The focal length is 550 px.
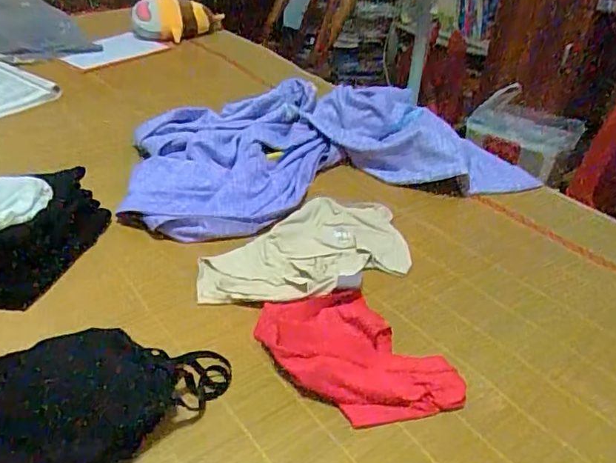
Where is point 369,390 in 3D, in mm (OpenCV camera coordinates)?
(65, 166, 577)

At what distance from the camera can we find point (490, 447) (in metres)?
0.546

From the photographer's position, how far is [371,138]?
3.372ft

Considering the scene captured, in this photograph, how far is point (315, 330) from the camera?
62.3 centimetres

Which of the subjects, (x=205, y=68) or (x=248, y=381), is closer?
(x=248, y=381)

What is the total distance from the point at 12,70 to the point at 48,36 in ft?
0.684

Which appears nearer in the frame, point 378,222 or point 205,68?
point 378,222

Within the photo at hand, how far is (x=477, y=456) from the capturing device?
0.536 m

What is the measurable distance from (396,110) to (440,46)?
0.976 metres

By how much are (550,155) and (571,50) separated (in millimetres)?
288

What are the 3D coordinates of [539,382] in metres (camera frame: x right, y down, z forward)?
(0.261, 0.170, 0.624)

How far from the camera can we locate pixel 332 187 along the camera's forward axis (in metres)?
0.951

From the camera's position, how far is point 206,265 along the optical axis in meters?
0.756

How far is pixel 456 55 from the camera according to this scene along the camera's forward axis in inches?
73.48

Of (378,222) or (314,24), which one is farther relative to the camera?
(314,24)

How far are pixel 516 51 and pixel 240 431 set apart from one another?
1.566 m

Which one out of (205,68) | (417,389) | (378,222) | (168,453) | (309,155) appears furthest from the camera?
(205,68)

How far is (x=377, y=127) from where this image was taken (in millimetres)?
1029

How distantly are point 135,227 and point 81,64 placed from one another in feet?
2.918

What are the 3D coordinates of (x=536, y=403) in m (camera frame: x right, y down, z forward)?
(0.246, 0.185, 0.598)

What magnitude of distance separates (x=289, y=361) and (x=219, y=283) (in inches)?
6.89

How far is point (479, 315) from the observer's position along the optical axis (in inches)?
27.93

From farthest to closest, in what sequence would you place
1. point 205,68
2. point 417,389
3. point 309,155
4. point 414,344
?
point 205,68 → point 309,155 → point 414,344 → point 417,389
